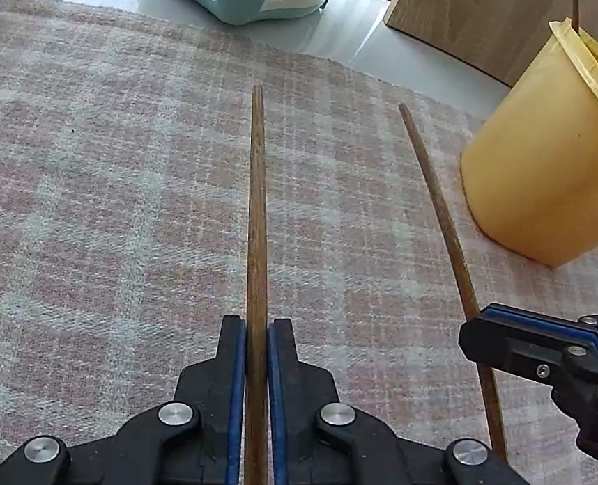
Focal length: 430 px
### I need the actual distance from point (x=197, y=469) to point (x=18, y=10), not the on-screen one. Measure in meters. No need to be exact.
The distance is about 0.31 m.

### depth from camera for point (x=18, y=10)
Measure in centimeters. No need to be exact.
Looks like 22 cm.

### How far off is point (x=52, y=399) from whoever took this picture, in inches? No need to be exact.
Its depth is about 5 in.

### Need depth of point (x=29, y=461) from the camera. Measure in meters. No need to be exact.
Its depth is about 0.06 m.

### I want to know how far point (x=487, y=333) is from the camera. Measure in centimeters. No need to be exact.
Roughly 15 cm.

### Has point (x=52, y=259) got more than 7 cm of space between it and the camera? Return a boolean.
True

